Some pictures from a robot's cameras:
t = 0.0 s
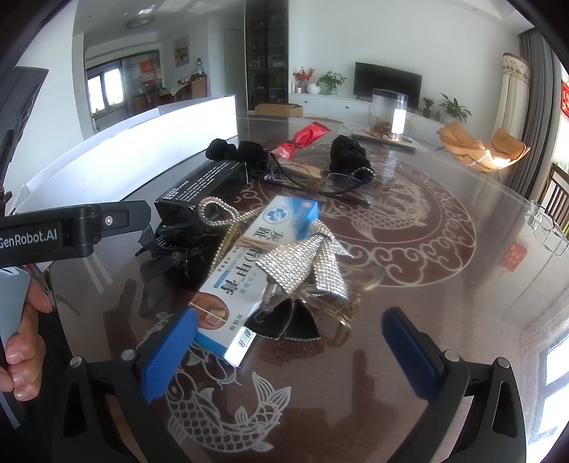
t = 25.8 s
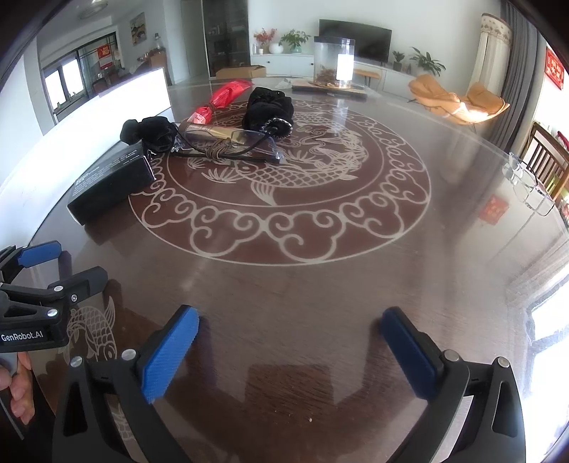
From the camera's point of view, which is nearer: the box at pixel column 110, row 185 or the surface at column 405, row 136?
The box at pixel column 110, row 185.
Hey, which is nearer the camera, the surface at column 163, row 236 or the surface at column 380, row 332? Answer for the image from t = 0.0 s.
The surface at column 380, row 332.
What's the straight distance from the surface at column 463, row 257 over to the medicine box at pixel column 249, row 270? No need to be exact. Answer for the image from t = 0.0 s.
About 0.22 meters.
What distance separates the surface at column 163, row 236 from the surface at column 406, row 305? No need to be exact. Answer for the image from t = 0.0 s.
About 0.21 meters.
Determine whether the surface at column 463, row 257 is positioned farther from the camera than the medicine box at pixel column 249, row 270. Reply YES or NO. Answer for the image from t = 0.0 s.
YES.
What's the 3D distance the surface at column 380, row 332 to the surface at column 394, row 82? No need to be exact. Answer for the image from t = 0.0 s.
About 3.08 meters.
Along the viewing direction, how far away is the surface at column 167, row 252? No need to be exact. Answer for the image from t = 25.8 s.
About 0.14 meters.
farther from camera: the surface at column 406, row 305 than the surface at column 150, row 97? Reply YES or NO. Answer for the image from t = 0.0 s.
NO.
